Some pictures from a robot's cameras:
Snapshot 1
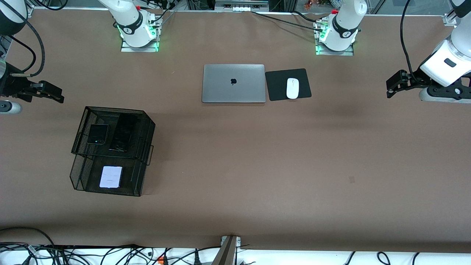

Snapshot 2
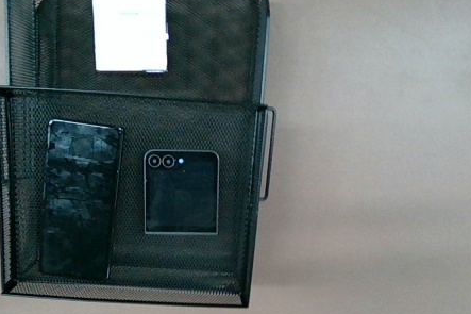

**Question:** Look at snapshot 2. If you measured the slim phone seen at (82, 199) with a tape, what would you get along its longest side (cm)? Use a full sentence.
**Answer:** The object referred to as the slim phone seen at (82, 199) is roughly 15.5 centimetres long.

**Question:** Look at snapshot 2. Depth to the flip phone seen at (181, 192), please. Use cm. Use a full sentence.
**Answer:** The flip phone seen at (181, 192) lies at roughly 39.2 centimetres from the camera.

